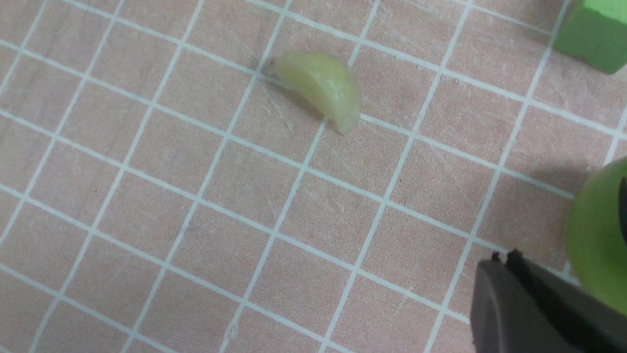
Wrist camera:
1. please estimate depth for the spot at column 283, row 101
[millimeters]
265
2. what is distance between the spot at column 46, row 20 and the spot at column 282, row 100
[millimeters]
166
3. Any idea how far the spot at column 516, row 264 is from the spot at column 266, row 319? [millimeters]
169
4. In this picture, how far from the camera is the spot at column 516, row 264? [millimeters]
103
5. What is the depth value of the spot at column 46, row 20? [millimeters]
297
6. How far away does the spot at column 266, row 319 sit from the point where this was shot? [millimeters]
244
